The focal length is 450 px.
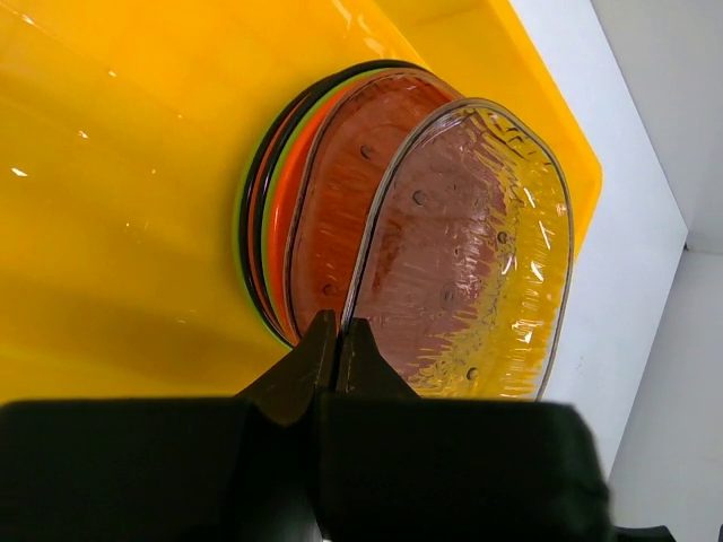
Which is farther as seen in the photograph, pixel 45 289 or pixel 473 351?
pixel 473 351

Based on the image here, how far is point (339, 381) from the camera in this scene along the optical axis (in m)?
0.089

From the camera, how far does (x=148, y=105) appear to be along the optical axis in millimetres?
170

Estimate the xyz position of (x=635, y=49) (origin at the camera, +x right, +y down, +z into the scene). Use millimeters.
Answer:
(260, -214, 416)

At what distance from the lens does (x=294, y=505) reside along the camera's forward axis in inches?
2.53

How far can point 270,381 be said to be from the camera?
8.9cm

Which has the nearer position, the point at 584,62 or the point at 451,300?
the point at 451,300

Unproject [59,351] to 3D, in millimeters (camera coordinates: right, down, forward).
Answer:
(-114, 29, 166)

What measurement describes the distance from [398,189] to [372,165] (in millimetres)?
24

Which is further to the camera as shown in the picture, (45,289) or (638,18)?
(638,18)

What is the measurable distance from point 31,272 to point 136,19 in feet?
0.327

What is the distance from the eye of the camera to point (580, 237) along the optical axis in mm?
322

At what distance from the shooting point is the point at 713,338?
770 millimetres

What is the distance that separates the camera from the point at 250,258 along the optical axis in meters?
0.187

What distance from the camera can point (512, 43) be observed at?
22.8cm

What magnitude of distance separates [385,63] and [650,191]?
1.754 ft

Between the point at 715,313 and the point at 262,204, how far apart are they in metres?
0.904

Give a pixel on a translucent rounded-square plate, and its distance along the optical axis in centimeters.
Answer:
(476, 248), 21.7 centimeters
